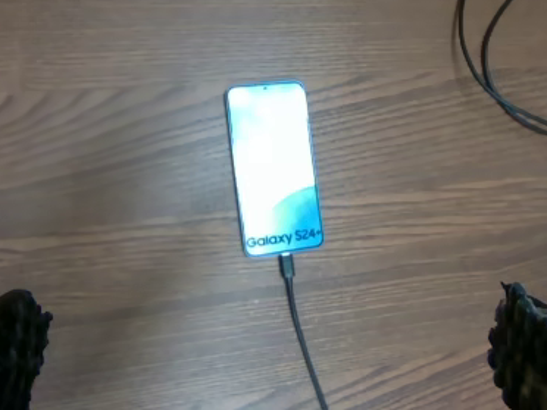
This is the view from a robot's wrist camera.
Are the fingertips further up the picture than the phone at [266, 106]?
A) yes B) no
B) no
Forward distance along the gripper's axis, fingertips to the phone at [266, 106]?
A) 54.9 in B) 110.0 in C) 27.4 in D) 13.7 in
D) 13.7 in
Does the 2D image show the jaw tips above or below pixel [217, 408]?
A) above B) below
A) above
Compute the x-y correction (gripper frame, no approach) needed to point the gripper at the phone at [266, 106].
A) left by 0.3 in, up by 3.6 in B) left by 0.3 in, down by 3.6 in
B) left by 0.3 in, down by 3.6 in
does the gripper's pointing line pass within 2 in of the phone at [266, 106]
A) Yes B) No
B) No
